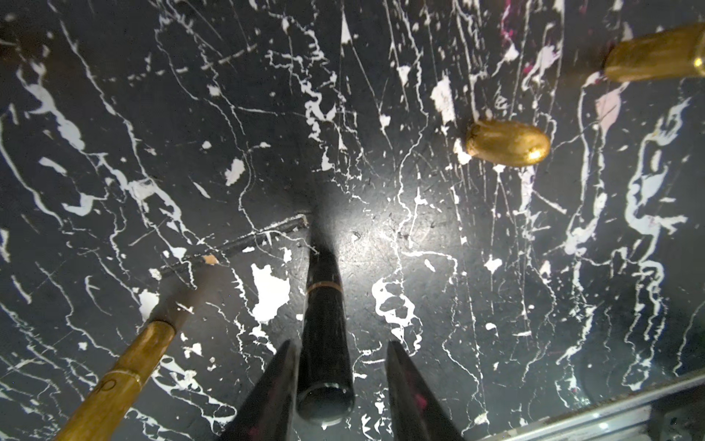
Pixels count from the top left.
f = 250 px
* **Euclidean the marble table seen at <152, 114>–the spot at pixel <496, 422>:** 13in
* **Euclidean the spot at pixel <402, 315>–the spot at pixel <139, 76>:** 8in
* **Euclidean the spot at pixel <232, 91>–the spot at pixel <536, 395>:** 12in
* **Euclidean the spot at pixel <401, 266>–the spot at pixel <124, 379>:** 6in
